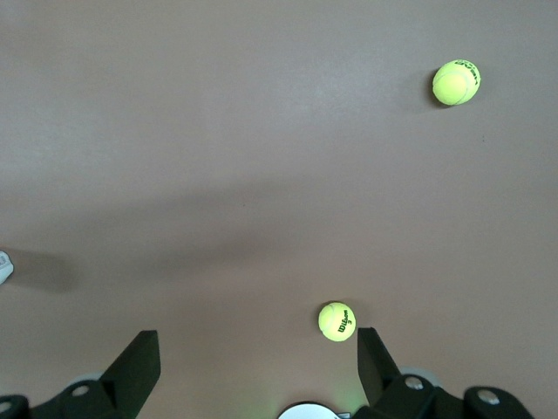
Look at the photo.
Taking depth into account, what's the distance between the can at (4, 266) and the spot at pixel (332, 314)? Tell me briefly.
Close to 622 mm.

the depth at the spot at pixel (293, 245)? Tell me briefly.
Close to 634 mm.

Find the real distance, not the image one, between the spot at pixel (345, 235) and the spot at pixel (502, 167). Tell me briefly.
Around 301 mm.

